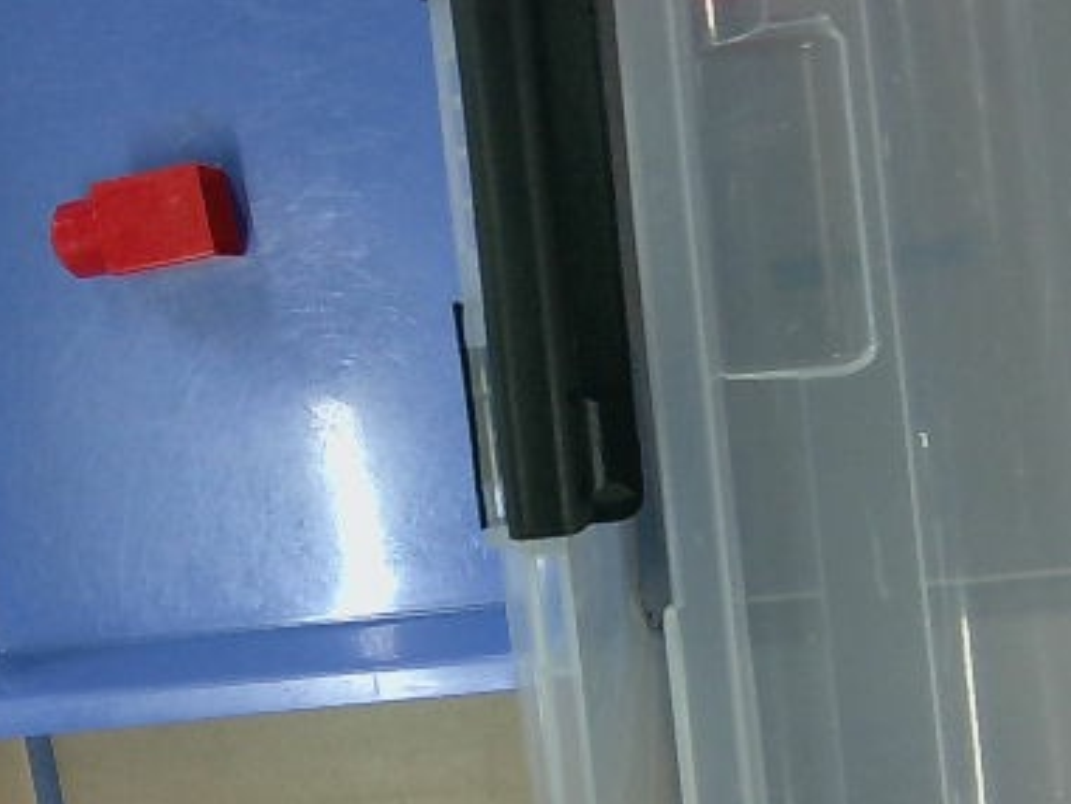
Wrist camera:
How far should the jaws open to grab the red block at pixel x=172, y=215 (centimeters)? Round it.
Approx. 3 centimeters
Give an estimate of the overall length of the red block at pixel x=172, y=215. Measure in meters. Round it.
Approx. 0.06 meters
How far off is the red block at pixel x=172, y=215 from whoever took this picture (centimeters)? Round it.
Approx. 43 centimeters
